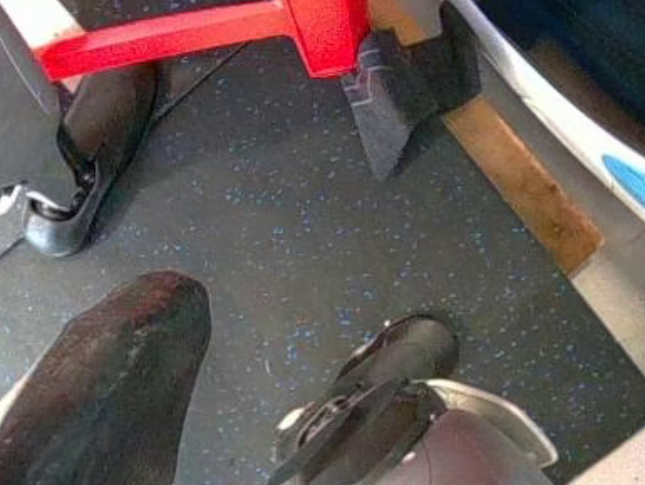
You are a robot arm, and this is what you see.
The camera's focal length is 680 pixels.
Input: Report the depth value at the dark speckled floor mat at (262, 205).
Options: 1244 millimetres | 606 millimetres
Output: 606 millimetres
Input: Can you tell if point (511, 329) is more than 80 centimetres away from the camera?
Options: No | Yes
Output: No
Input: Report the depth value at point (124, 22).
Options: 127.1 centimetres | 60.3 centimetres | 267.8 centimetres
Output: 60.3 centimetres
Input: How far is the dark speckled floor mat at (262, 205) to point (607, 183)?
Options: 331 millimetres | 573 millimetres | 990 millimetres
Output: 331 millimetres
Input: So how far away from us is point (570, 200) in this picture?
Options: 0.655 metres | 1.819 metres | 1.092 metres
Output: 0.655 metres
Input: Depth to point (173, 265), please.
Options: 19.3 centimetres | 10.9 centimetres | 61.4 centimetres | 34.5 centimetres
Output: 61.4 centimetres
